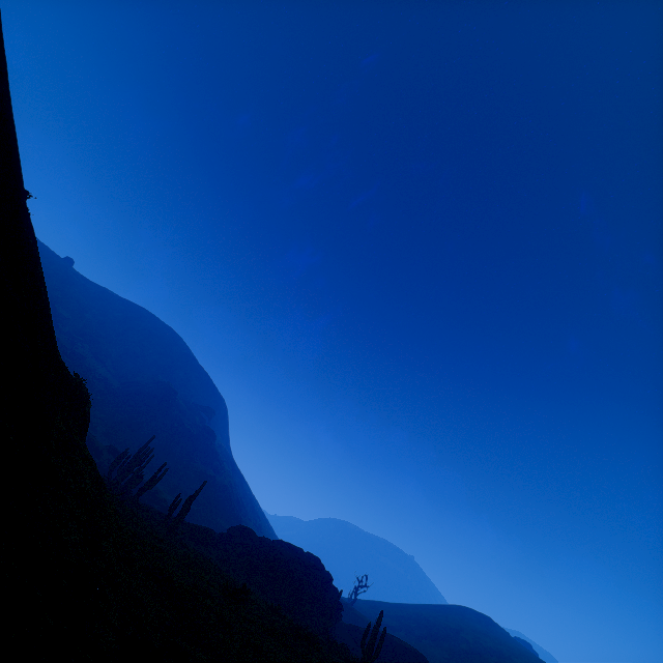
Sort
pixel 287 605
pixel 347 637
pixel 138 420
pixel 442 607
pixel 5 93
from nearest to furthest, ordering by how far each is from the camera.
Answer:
pixel 5 93 → pixel 287 605 → pixel 347 637 → pixel 138 420 → pixel 442 607

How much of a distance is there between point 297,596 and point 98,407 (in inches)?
2102

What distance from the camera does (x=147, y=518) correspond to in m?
21.8

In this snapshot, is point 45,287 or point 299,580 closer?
point 45,287

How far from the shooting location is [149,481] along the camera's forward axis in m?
27.5

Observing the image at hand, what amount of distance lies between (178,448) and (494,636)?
77979 mm

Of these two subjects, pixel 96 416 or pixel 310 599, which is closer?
pixel 310 599

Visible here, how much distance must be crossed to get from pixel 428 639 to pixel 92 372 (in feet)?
276

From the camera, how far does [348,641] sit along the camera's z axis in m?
35.2

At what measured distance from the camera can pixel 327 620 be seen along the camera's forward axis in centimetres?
2962

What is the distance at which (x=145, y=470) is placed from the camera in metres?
57.7

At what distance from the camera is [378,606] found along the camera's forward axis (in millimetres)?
76438

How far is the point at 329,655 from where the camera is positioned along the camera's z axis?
44.5 ft

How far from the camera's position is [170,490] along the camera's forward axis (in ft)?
190

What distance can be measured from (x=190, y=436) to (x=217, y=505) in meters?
17.8

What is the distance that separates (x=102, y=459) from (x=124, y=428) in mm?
20940

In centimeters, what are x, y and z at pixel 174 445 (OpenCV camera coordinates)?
(-3219, 2348, 6800)

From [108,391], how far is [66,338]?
16357 millimetres

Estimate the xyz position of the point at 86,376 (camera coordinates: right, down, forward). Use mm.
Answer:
(-48593, 8938, 65750)

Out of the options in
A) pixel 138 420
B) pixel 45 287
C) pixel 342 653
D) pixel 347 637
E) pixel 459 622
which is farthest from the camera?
pixel 459 622

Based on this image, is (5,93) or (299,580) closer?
(5,93)

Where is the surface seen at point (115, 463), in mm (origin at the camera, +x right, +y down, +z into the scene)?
(-21909, 13397, 33625)

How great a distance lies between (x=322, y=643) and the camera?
1906 centimetres
